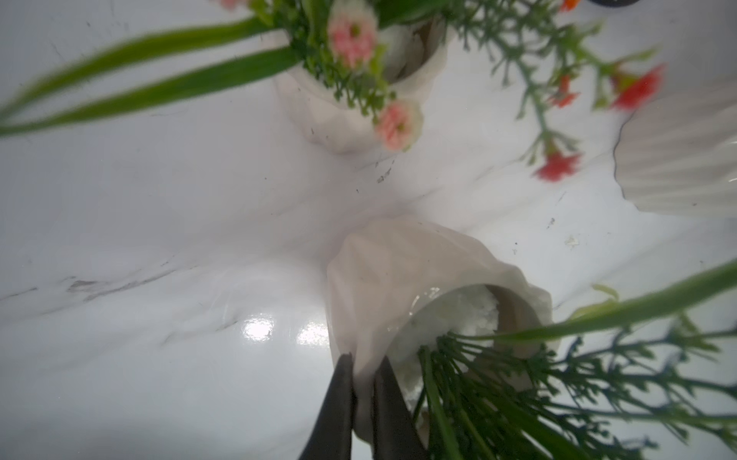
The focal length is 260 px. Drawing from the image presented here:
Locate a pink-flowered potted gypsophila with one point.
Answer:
(399, 287)

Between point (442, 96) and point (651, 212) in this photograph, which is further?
point (651, 212)

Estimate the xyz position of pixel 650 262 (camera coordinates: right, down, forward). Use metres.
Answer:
(0.247, 0.031, 0.223)

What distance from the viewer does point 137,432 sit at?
170 millimetres

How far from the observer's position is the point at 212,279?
0.17 metres

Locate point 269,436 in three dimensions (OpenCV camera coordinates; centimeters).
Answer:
(-6.8, 14.1, 18.3)

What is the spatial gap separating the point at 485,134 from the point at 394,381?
17.9cm

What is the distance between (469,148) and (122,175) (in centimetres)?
23.3

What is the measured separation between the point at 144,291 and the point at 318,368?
124 mm

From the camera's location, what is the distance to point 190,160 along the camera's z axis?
0.547 ft

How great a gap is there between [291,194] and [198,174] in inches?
2.34

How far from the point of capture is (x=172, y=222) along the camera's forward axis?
167 mm

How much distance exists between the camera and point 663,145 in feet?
0.60

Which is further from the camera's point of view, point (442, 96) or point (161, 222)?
point (442, 96)

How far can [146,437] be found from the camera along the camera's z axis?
6.74 inches

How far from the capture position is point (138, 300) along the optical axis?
166 mm

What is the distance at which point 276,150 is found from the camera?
0.570ft
